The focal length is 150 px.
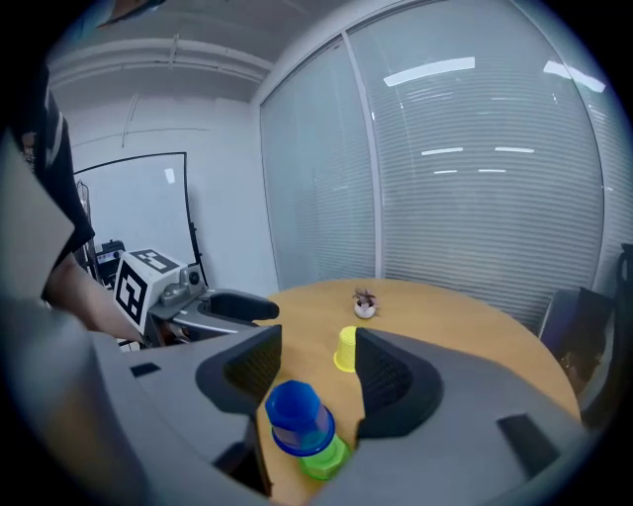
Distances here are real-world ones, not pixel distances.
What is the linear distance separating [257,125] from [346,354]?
1.92m

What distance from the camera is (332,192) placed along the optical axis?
0.84m

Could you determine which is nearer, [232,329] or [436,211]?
[232,329]

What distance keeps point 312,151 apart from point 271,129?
0.64 m

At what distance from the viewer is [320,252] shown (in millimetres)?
1014

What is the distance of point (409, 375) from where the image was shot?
0.05 m

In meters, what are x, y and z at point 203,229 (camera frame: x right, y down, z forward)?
(-1.026, -0.204, 1.134)

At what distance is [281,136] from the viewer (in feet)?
3.40

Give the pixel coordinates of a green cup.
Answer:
[321,456]

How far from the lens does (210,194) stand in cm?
112.1

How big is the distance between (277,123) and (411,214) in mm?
1305

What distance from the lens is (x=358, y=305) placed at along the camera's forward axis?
0.42 m

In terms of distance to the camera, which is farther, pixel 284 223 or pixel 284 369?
pixel 284 223

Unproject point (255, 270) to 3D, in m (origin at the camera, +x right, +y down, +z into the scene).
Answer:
(-0.627, 0.178, 1.426)

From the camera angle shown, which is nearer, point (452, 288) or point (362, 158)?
point (452, 288)

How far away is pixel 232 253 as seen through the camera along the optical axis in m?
1.30

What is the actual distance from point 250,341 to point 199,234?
1470 millimetres

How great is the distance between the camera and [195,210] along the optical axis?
3.530 ft
